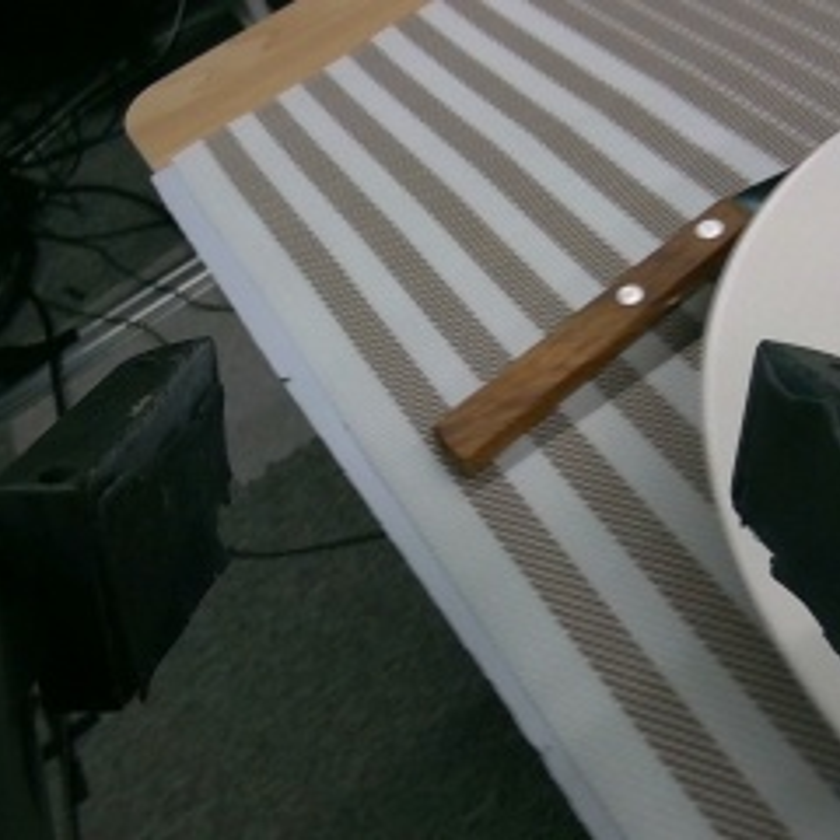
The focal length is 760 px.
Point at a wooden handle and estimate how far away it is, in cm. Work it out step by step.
Position in the image: (519, 397)
Edge pixels: (452, 451), (747, 215)
Apparent size = sqrt((747 - 452)^2 + (451 - 215)^2) = 378 px
Real size: about 9.7 cm
Distance from the camera = focal length * real size / apparent size = 760 * 9.7 / 378 = 19.5 cm
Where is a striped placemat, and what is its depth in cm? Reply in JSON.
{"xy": [414, 208], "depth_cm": 25.1}
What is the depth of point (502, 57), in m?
0.281
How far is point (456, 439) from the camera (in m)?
0.190
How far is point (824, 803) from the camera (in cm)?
14.4
